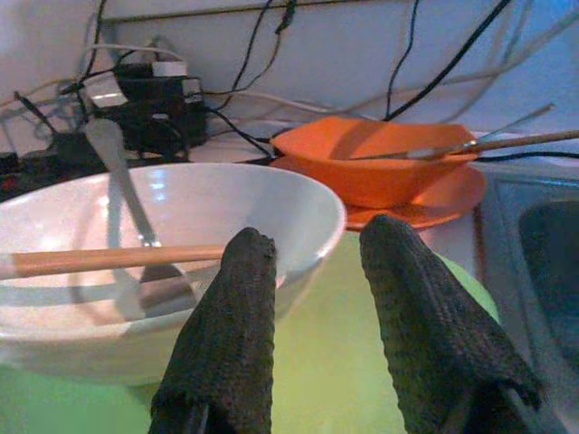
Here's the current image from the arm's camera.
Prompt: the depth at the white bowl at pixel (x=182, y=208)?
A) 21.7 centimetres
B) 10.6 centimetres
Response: A

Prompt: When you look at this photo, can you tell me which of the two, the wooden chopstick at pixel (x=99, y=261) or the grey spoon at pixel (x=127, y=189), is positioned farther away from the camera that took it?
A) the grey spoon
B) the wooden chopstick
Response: A

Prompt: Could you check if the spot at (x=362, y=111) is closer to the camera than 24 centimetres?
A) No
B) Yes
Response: A

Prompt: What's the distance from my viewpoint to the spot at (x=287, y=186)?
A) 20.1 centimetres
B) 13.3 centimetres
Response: A

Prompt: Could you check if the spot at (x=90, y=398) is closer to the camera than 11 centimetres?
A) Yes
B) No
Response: B

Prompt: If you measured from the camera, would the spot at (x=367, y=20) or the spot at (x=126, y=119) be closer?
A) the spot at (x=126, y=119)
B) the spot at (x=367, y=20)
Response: B

